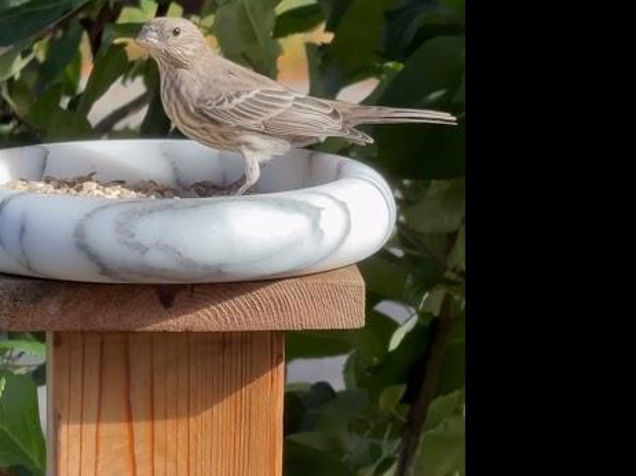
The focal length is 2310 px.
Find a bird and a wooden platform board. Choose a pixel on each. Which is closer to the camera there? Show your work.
Bird: pixel (251, 102), depth: about 106.1 cm
Wooden platform board: pixel (178, 304), depth: about 90.2 cm
Depths: 90.2 < 106.1
Answer: wooden platform board
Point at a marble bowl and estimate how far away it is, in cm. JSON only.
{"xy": [157, 230], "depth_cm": 87.3}
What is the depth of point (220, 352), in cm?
93.6
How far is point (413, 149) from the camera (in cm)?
116.1
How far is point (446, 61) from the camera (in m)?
1.149
